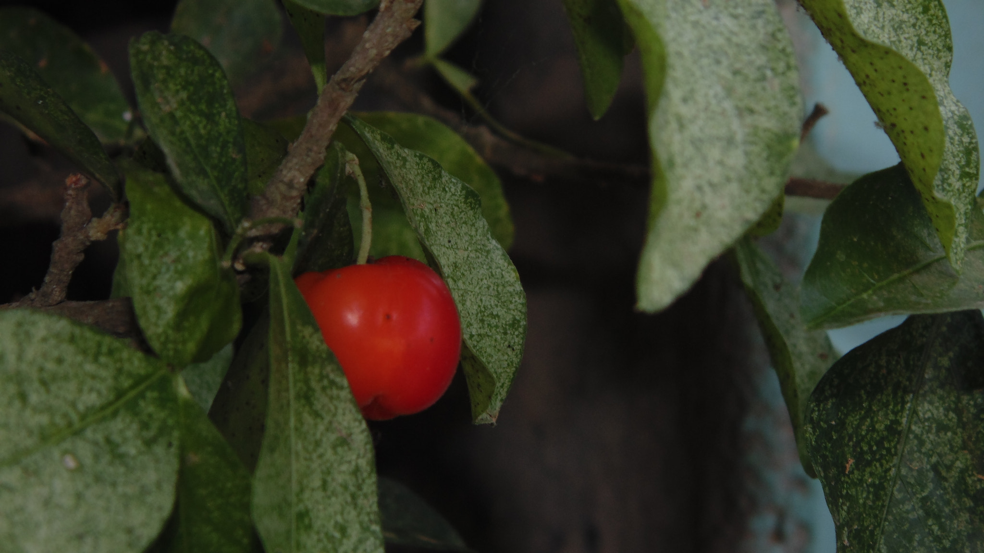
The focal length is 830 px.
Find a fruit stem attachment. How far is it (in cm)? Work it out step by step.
Pixel: (362, 206)
Opposite edges: (353, 153), (364, 264)
Apparent size = sqrt((364 - 353)^2 + (264 - 153)^2) = 112 px
Real size ≈ 1.4 cm
Distance from the camera = focal length * real size / apparent size = 830 * 1.4 / 112 = 10.4 cm
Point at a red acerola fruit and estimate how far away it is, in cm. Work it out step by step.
Pixel: (387, 332)
Opposite edges: (344, 268), (435, 400)
Apparent size = sqrt((435 - 344)^2 + (400 - 268)^2) = 160 px
Real size ≈ 1.9 cm
Distance from the camera = focal length * real size / apparent size = 830 * 1.9 / 160 = 9.9 cm
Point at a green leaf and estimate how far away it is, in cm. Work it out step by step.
Pixel: (461, 267)
Opposite edges: (357, 119), (510, 382)
Apparent size = sqrt((510 - 357)^2 + (382 - 119)^2) = 304 px
Real size ≈ 3.6 cm
Distance from the camera = focal length * real size / apparent size = 830 * 3.6 / 304 = 9.8 cm
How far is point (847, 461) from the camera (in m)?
0.106
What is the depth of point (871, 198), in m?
0.101
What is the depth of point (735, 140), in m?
0.068
